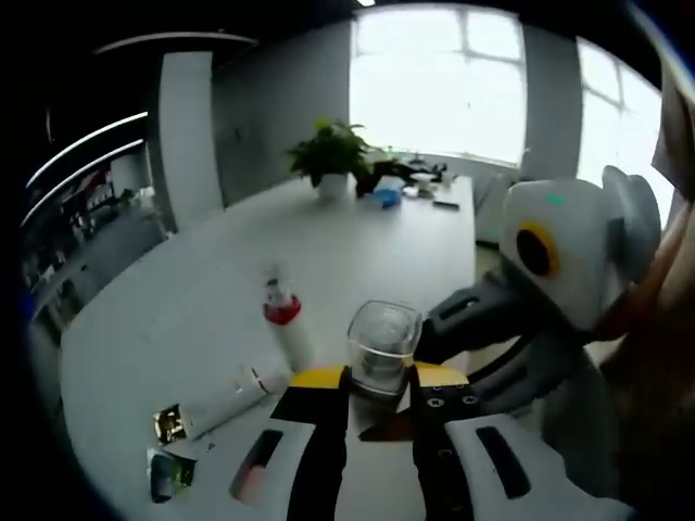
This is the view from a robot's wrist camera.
Can you tell how far the spot at (502, 442) is from the camera in metres?
0.044 meters from the camera.
Estimate how far from the lens the spot at (256, 201) is. (in metres)
I'd say 1.066 meters.
The spot at (304, 202) is how far from the spot at (502, 442) in metres?
Around 1.051 meters.
